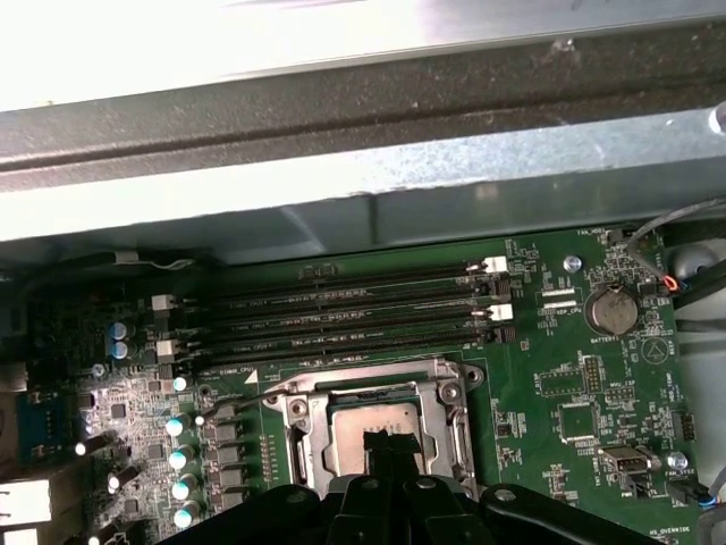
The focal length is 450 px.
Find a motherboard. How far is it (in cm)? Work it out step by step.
Position in the image: (523, 352)
Endpoints: (32, 385), (682, 385)
Span in pixels = 682 − 32 = 650 px
Physical span ≈ 29.3 cm
Depth = focal length × physical span ÷ span in pixels = 450 × 29.3 ÷ 650 = 20.3 cm
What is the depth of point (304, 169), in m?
0.064
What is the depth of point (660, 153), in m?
0.063
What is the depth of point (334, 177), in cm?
6.4
